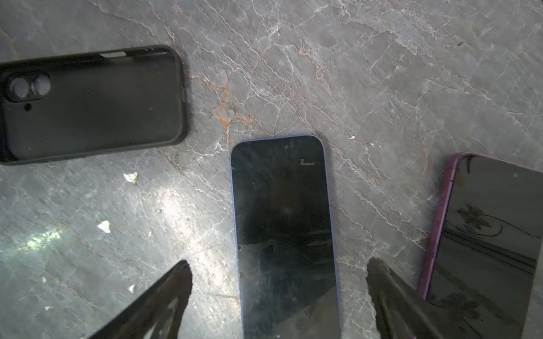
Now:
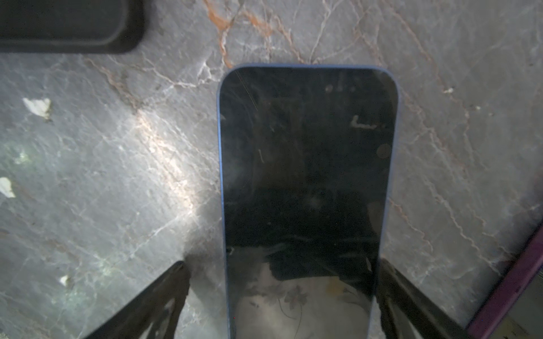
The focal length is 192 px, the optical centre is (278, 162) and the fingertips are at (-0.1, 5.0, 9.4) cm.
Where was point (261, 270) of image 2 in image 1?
[259, 259]
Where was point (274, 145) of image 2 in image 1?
[261, 179]
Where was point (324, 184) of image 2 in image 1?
[291, 199]
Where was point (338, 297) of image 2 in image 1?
[311, 275]
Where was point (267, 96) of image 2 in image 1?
[255, 155]
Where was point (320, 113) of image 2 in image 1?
[283, 160]
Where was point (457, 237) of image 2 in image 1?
[385, 225]
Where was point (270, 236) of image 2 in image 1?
[263, 235]
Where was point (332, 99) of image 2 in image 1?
[289, 152]
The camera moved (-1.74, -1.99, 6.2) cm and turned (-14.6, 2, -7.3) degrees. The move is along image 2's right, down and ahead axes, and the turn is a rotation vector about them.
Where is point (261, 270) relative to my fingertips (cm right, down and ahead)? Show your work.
In image 1: (259, 259)
Lens distortion: small
Corrected for the turn = (259, 259) rotated by (14.6, -2, 7.3) degrees = (246, 201)
Disparity in y = 201 - 270 = -69 px
Pixels from centre = 201 - 162 = 39 px
Depth = (focal length × move down - pixels from centre × move ahead) / disparity = (192 × (-1.99) - 39 × 6.2) / (-69) = (-382.08 - 241.8) / (-69) = -623.88 / (-69) = 9.0 cm
Right of the camera ≈ -0.8 cm
Down from the camera ≈ 4.8 cm
From the fingertips = (right, down, depth) - fingertips = (-0.8, 4.8, 9.0) - (-0.1, 5.0, 9.4) = (-0.7, -0.2, -0.4) cm
Between the fingers? yes
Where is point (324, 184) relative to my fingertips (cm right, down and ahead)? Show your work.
In image 1: (291, 199)
Lens distortion: small
Corrected for the turn = (291, 199) rotated by (14.6, -2, 7.3) degrees = (282, 151)
Disparity in x = 282 - 324 = -42 px
Pixels from centre = 282 - 278 = 4 px
Depth = (focal length × move right - pixels from centre × move ahead) / disparity = (192 × (-1.74) - 4 × 6.2) / (-42) = (-334.08 - 24.8) / (-42) = -358.88 / (-42) = 8.5 cm
Right of the camera = (x - centre x) × depth / focal length = (324 - 278) × 8.5 / 192 = 2.0 cm
Down from the camera = (y - centre y) × depth / focal length = (184 - 162) × 8.5 / 192 = 1.0 cm
From the fingertips = (right, down, depth) - fingertips = (2.0, 1.0, 8.5) - (-0.1, 5.0, 9.4) = (2.1, -4.0, -0.9) cm
Between the fingers? no
